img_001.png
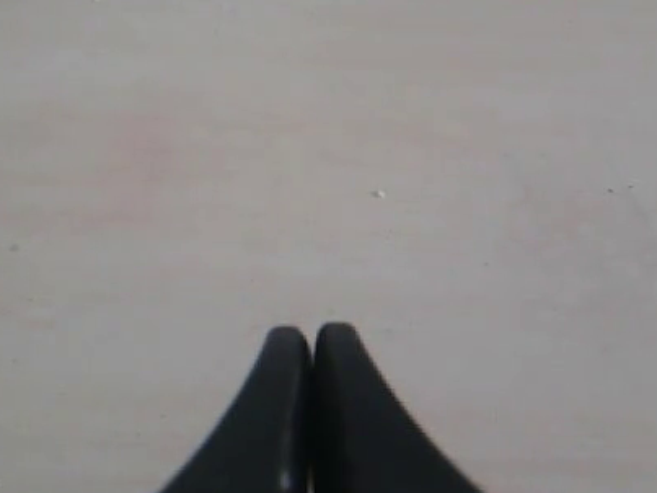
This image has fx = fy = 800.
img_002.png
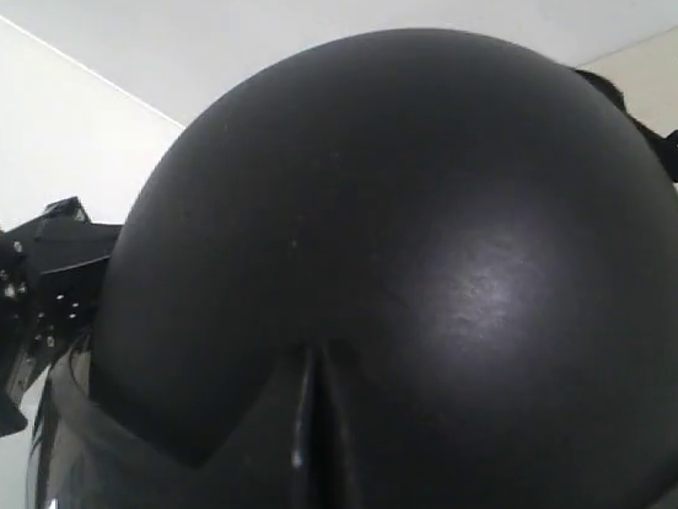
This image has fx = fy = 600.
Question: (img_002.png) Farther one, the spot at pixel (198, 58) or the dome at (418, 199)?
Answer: the spot at pixel (198, 58)

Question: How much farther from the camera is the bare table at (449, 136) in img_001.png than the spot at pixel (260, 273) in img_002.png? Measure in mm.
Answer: 361 millimetres

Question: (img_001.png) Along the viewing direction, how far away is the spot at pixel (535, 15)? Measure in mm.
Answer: around 606 millimetres

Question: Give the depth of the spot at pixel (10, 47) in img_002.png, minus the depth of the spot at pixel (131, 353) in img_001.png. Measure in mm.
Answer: 533 millimetres

